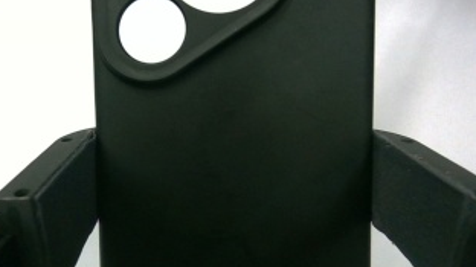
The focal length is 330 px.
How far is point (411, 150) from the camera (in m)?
0.07
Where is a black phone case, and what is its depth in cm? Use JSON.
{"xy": [234, 125], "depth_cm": 8.2}
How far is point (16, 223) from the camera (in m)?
0.06
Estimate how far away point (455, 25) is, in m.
0.23
